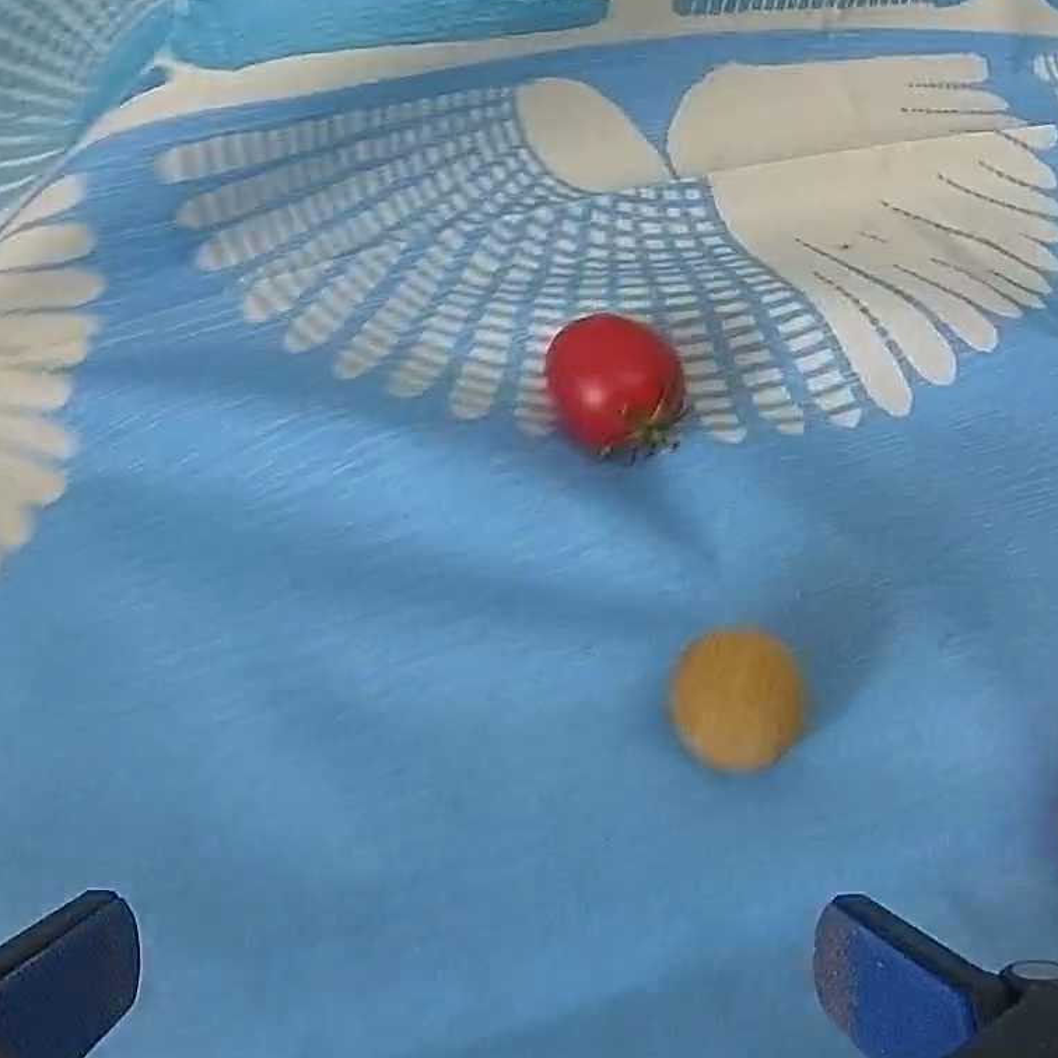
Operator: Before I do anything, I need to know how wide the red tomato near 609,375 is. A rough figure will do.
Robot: 3 cm
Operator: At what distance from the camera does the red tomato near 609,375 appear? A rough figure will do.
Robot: 22 cm
